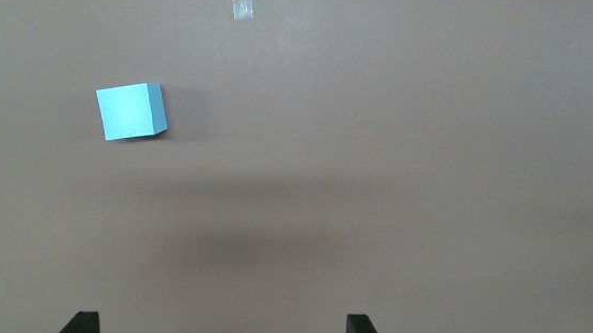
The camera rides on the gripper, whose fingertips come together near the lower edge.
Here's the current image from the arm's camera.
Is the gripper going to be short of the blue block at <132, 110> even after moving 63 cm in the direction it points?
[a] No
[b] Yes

[a]

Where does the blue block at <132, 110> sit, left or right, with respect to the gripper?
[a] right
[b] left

[b]

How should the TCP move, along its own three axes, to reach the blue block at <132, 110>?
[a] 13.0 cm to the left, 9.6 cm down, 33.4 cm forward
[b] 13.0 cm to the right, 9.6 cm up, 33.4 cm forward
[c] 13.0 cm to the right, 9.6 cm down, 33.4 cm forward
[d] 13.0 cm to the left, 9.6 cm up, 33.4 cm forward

[d]

